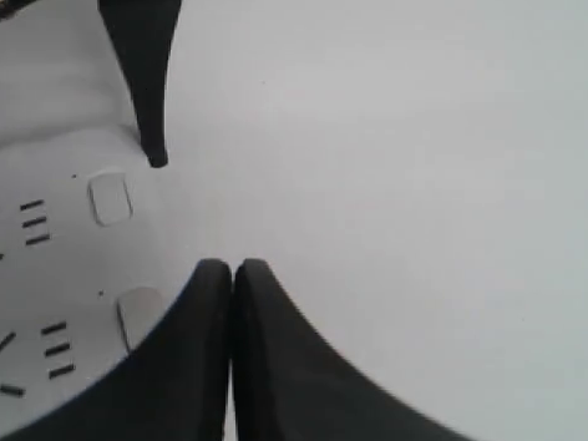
The approach depth from the fingertips to the strip seen at (25, 289) is about 6.4 cm.
In the left-right direction, the strip seen at (25, 289) is displaced from the claw by 6.2 cm left.
